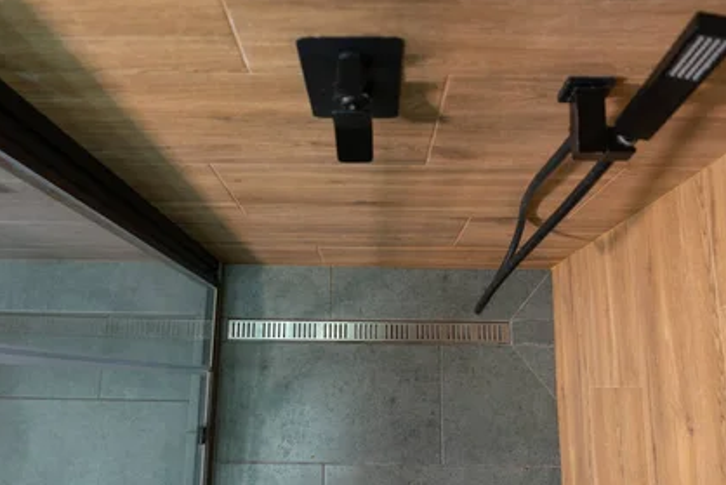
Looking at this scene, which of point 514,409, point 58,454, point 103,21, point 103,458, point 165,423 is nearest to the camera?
point 103,21

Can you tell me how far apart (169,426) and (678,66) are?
1.71 meters

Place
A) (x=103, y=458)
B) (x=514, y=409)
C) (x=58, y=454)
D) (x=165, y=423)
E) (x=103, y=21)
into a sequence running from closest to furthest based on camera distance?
1. (x=103, y=21)
2. (x=58, y=454)
3. (x=103, y=458)
4. (x=165, y=423)
5. (x=514, y=409)

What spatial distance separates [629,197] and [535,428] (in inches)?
45.2

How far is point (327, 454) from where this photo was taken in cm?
248

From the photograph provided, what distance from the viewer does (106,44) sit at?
887 mm

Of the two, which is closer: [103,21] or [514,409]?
[103,21]

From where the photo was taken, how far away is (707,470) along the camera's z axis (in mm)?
1435

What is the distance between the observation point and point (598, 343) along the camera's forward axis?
209 cm

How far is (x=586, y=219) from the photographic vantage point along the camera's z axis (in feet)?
6.09

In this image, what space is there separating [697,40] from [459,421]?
1937 millimetres

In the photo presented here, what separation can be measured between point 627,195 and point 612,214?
19 cm

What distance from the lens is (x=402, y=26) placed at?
33.0 inches

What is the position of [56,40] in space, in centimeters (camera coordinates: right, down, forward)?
(-39, -26, 88)

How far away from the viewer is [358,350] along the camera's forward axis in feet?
8.33

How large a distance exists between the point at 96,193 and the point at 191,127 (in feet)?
1.05

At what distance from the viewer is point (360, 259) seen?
8.05 feet

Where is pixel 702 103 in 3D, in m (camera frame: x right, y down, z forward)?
(0.53, -0.22, 1.08)

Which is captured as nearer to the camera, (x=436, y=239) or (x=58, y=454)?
(x=58, y=454)

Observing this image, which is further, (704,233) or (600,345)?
(600,345)

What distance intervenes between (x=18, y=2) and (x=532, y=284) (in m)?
2.12

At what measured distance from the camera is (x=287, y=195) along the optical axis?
164 centimetres

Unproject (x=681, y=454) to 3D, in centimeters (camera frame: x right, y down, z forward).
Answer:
(69, 46, 155)
